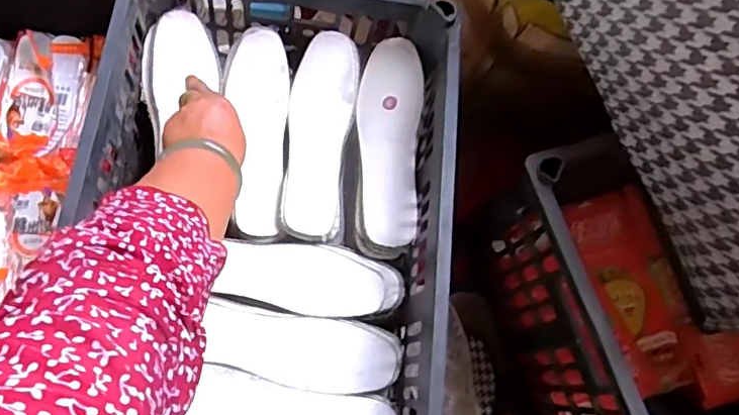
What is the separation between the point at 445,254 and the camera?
52.3 centimetres

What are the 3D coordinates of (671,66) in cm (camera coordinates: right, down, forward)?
(23.4, -11.1, 49.1)

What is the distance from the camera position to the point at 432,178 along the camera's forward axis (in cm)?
57.9

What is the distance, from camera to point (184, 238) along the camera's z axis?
346 mm

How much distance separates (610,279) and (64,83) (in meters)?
0.759

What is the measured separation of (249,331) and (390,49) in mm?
343

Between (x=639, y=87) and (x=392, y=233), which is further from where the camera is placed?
(x=392, y=233)

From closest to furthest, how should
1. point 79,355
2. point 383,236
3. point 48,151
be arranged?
1. point 79,355
2. point 383,236
3. point 48,151

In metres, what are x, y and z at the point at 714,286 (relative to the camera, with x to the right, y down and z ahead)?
(0.291, 0.069, 0.535)

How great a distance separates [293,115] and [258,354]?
25.7 centimetres

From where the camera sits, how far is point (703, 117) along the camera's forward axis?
0.478 meters

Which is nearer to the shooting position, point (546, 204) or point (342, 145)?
point (546, 204)

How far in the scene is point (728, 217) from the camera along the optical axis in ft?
1.598

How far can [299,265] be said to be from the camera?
58.2cm

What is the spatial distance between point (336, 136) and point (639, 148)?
287mm

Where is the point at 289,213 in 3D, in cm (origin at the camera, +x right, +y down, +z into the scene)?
(-8.5, 0.6, 57.9)

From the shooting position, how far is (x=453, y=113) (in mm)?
569

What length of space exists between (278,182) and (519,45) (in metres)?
0.294

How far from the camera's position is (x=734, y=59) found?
0.445 metres

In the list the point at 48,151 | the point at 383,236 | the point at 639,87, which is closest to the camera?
the point at 639,87

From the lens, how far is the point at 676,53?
0.483 metres

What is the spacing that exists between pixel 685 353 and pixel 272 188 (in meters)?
0.546

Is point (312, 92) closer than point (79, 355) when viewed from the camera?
No
